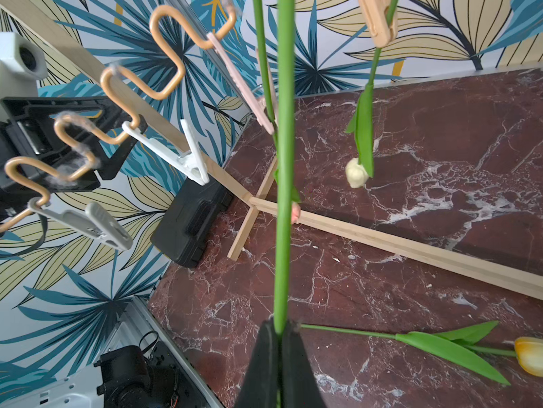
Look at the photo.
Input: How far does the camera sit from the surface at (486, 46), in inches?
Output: Looks like 16.5 inches.
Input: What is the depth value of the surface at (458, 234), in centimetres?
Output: Estimated at 33.8 centimetres.
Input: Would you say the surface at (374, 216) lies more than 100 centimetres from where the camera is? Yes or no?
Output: no
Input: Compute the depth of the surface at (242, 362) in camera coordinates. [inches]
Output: Roughly 17.0 inches from the viewpoint.
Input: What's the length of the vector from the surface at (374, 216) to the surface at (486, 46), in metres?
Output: 0.369 metres or so.
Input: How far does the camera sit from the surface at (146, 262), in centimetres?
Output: About 72.0 centimetres.
